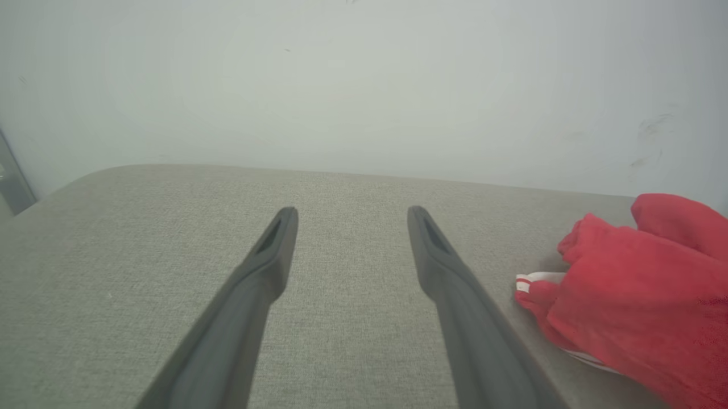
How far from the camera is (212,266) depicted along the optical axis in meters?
0.245

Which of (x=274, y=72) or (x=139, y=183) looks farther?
(x=274, y=72)

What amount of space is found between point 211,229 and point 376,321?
19.4 centimetres

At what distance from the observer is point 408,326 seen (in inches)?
8.45

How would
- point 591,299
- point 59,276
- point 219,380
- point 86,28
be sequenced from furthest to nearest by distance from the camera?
point 86,28 > point 59,276 > point 591,299 > point 219,380

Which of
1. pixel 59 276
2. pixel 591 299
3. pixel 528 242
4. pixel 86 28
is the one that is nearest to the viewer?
pixel 591 299

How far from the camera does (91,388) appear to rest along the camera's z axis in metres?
0.158

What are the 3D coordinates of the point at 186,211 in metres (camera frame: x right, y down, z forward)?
(-0.197, 0.017, 0.313)

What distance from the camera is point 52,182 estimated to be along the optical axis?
1.963 ft

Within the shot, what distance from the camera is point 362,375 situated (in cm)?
18.3

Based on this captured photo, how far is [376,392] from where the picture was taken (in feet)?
0.575

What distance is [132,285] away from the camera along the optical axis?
0.727 ft

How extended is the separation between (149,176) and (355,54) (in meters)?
0.388

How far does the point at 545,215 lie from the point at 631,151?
48.7cm

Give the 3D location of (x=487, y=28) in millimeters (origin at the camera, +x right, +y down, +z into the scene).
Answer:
(231, -307, 493)

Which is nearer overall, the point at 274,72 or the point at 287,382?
the point at 287,382

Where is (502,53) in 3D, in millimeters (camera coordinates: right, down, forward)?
(270, -273, 516)

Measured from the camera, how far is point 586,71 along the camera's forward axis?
1.778 feet

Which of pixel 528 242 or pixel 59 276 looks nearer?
pixel 59 276

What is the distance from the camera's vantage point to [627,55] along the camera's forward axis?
0.529 meters

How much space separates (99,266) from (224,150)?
1.265 ft

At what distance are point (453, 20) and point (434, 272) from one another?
1.790ft

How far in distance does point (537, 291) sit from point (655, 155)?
29.13 inches
